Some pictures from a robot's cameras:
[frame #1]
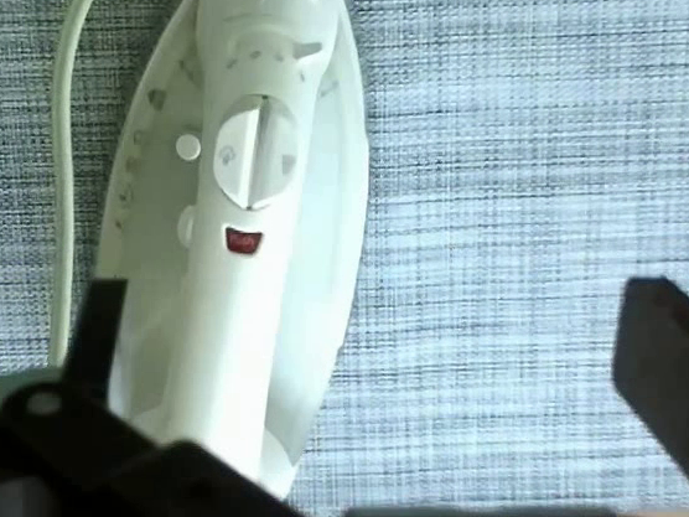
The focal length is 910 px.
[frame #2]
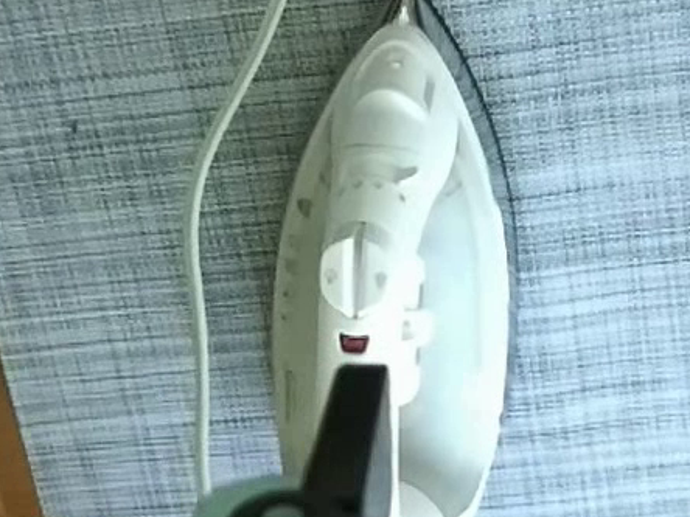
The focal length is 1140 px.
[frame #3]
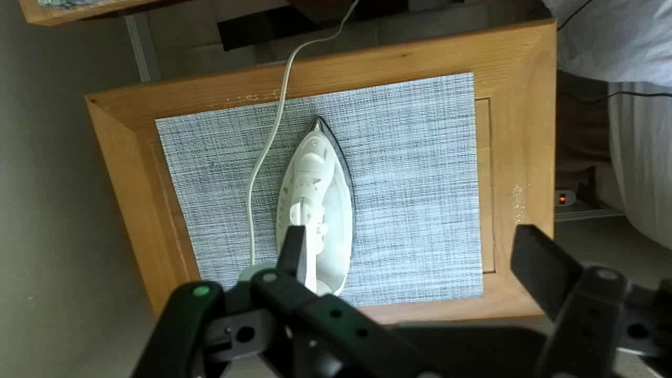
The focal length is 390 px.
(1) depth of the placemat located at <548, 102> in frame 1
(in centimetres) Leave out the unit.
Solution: 41.2
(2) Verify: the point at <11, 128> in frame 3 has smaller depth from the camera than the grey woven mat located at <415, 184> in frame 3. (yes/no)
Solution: no
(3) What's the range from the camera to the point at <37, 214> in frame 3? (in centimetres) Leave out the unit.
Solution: 66.1
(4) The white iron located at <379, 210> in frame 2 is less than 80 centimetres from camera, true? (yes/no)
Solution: yes
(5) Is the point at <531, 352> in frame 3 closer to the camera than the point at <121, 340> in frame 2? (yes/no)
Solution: yes
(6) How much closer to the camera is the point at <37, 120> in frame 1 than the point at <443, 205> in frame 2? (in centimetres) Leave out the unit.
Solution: 10.0
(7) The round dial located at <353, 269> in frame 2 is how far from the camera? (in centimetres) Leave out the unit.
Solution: 42.4
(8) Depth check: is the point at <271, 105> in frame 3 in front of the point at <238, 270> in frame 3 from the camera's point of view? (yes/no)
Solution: yes
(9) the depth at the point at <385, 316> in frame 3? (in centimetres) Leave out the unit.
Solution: 61.4
